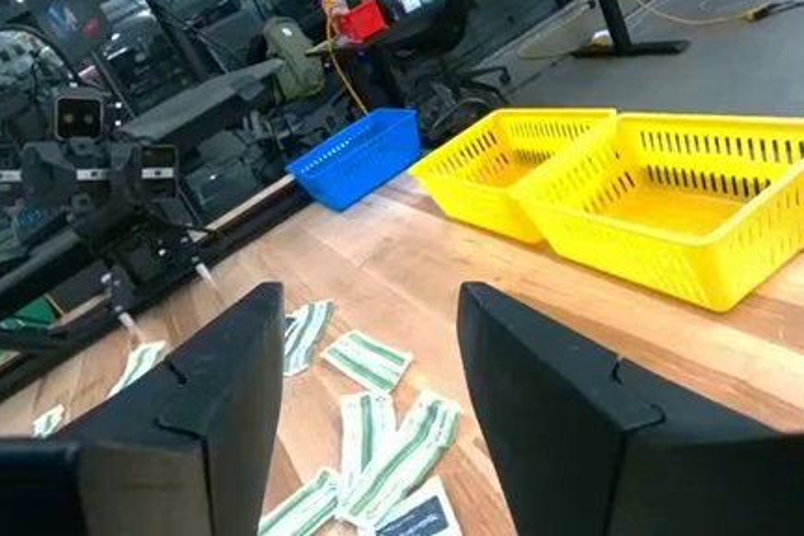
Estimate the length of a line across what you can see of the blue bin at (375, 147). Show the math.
Real size ≈ 14.9 cm
Edges: (310, 191), (416, 122)
Apparent size = √((416 - 310)² + (191 - 122)²) = 126 px
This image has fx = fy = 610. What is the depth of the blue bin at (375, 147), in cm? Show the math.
Distance from the camera = focal length × real size / apparent size = 610 × 14.9 / 126 = 72.1 cm
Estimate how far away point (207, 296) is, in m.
0.672
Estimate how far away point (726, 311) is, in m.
0.307
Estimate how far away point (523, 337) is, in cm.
8.1
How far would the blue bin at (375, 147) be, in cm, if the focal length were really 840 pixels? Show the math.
Distance from the camera = focal length × real size / apparent size = 840 × 14.9 / 126 = 99.3 cm
